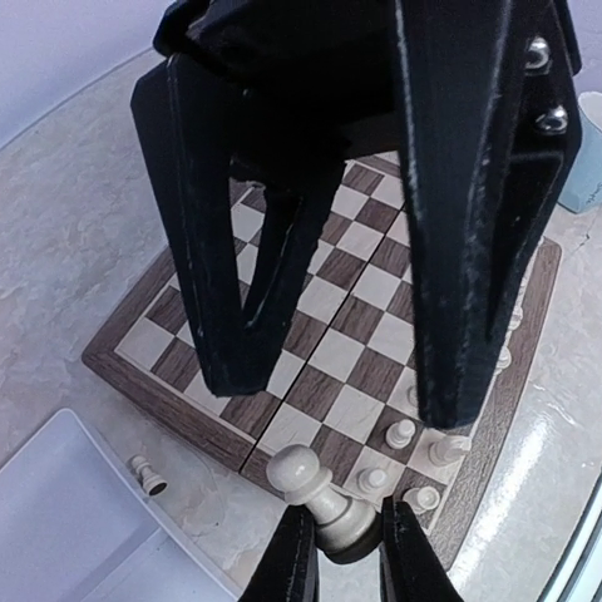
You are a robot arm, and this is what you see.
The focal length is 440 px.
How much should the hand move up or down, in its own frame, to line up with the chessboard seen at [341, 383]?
87mm down.
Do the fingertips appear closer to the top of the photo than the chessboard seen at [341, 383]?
No.
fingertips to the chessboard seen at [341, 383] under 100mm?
No.
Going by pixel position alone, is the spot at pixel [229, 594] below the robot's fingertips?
Yes.
